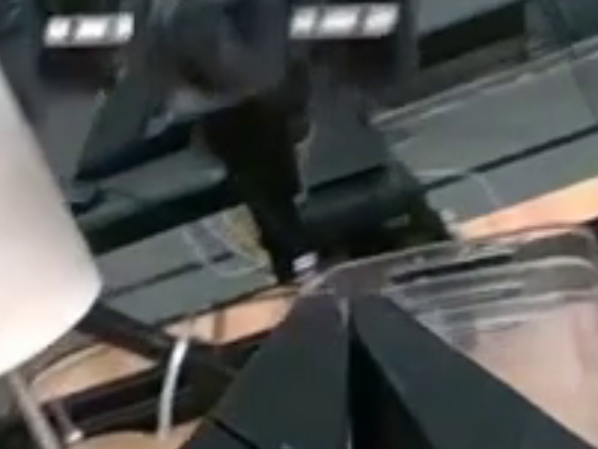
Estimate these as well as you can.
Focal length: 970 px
In the real scene, point <117, 176> and point <120, 144> are separated by 0.06 m, point to point.
Of point <117, 176> and point <438, 90>, the one nearer the lens is point <117, 176>.
The depth at point <105, 224> is 1.15 m.
The distance from the camera to point <554, 96> comes out to 3.60 m.
The estimated depth of point <114, 215> from the camera is 1.16 m.
